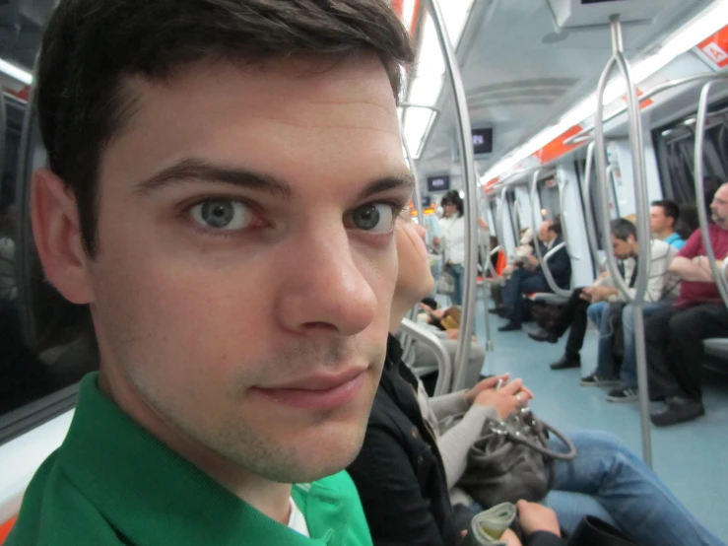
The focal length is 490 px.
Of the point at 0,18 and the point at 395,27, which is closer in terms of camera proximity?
the point at 395,27

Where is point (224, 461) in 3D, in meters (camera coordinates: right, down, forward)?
(-0.15, 0.20, 0.53)

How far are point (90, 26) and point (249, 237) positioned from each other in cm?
24

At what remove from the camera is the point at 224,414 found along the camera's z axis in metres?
0.45

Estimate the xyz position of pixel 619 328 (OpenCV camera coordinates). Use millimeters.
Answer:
(1961, 428, 3773)

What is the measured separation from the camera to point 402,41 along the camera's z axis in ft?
1.85

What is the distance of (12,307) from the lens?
3.71 ft

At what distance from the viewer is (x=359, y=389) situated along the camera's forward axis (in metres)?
0.50

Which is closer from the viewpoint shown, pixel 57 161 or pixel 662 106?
pixel 57 161

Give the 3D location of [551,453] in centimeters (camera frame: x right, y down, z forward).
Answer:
(53, 51, 139)

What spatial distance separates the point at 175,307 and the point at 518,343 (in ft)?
17.7

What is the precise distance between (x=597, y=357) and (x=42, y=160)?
426 centimetres

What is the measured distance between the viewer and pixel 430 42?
2822 millimetres

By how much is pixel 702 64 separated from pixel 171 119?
440 cm

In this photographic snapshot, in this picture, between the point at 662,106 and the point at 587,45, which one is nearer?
the point at 587,45

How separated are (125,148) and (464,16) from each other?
9.40ft

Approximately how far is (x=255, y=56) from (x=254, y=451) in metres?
0.37

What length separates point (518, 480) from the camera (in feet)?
4.24

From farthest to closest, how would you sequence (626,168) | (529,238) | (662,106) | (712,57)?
(529,238) → (626,168) → (662,106) → (712,57)

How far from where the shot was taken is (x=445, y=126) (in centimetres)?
605

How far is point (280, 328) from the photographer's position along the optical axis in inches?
17.8

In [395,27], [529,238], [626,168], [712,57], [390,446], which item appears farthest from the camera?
[529,238]

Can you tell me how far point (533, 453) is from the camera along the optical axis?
1.39 m
